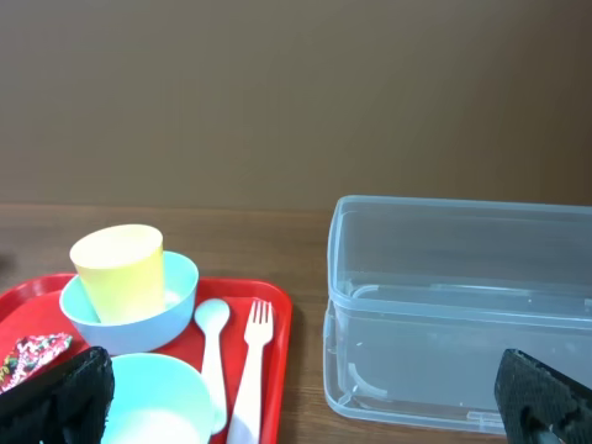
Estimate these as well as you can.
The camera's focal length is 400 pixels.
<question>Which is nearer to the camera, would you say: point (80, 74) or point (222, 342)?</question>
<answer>Point (222, 342), it seems.</answer>
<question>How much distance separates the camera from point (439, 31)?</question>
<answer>Looks like 49.4 cm.</answer>
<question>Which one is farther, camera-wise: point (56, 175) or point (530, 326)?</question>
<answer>Point (56, 175), by depth.</answer>
